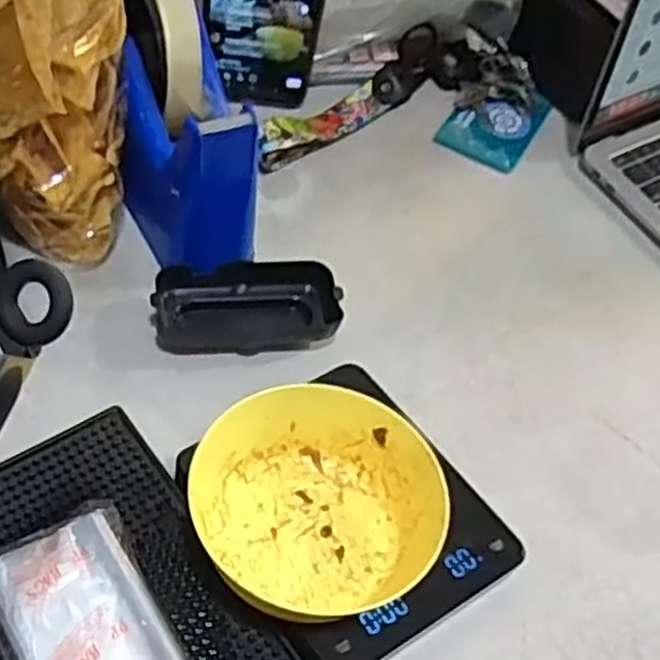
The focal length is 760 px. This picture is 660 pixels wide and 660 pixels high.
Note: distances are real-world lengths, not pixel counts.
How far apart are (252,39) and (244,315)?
8.19 inches

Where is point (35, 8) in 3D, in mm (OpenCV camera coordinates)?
(-139, -144, 376)

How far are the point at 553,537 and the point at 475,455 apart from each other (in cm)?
6.2

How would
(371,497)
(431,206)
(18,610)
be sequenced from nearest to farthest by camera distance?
(18,610) < (371,497) < (431,206)

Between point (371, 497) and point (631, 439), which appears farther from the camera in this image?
point (631, 439)

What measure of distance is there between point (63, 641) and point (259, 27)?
0.431 meters

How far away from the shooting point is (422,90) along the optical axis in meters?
0.659

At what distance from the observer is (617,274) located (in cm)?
57.6

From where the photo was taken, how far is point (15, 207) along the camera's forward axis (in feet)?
1.501

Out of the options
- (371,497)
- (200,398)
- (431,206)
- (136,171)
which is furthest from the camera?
(431,206)

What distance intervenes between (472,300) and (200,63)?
0.224m

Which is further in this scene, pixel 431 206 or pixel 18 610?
pixel 431 206

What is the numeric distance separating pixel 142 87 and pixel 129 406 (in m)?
0.194

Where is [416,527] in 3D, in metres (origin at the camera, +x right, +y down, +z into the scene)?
(0.040, 0.097, 0.372)

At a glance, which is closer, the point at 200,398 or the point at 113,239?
the point at 200,398

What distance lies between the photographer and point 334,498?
39.5cm

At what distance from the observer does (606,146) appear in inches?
25.14

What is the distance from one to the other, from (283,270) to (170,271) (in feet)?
0.236

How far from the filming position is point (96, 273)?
0.497 meters

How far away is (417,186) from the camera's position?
59.1 cm

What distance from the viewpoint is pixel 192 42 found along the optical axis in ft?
1.576

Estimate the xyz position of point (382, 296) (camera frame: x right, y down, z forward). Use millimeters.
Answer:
(29, -16, 519)

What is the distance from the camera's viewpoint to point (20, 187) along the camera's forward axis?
0.440m
